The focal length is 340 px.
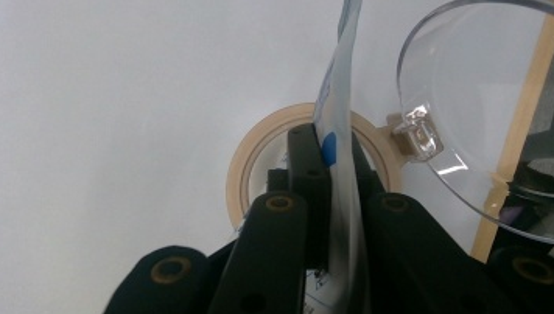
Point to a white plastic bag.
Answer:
[343, 73]

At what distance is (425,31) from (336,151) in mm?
50

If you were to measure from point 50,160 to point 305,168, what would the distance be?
22.2cm

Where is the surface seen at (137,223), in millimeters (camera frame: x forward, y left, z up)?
(242, 98, -47)

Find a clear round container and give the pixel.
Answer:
(511, 129)

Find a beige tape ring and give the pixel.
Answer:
[257, 150]

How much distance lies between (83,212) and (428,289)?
0.248 m

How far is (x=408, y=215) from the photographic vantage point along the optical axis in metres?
0.071

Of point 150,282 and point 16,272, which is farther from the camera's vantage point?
point 16,272

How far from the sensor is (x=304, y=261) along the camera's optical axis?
0.062 m

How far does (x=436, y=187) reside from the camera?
0.819 ft

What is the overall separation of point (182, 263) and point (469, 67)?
257 millimetres

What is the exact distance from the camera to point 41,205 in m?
0.241

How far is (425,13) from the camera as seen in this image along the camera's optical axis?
248 mm

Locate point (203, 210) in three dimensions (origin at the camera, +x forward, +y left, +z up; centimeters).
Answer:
(24.3, 5.2, -3.8)

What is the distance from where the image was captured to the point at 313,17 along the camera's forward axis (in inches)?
9.46

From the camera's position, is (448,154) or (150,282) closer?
(150,282)

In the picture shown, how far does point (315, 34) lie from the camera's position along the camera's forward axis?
0.790 feet

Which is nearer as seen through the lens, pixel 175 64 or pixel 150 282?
pixel 150 282

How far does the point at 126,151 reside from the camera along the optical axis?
241mm
